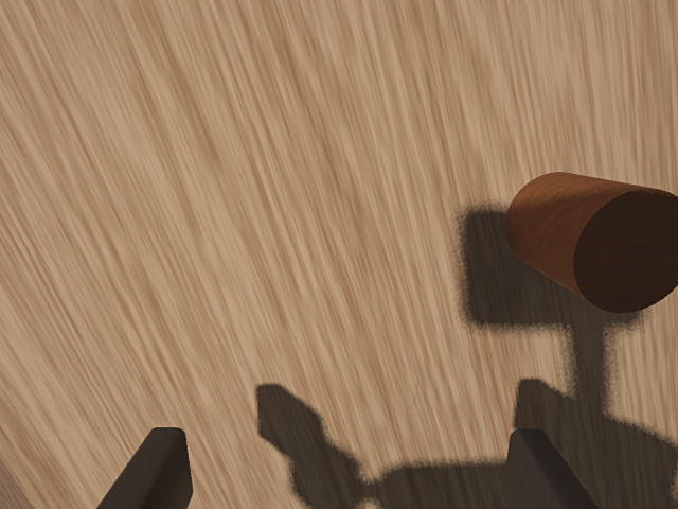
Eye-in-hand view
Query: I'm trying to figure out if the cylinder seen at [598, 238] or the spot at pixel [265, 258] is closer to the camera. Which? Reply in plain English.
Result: the cylinder seen at [598, 238]
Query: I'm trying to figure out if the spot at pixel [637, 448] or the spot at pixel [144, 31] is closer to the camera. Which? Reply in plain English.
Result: the spot at pixel [144, 31]
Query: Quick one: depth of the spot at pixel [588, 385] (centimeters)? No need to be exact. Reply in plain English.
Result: Estimated at 16 centimetres.
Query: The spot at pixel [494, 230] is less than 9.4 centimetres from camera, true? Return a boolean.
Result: false
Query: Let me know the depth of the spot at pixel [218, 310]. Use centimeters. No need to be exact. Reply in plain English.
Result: I'd estimate 14 centimetres.
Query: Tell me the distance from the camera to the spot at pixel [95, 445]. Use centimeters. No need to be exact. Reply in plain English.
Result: 15 centimetres, roughly.
